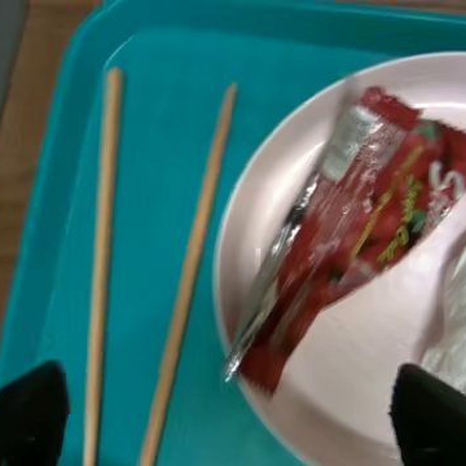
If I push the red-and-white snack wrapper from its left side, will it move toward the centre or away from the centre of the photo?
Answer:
Away from the centre
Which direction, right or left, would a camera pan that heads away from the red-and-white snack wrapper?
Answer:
Left
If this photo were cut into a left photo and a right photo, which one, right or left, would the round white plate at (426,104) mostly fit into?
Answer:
Right
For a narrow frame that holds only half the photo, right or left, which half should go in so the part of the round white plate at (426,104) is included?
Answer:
Right
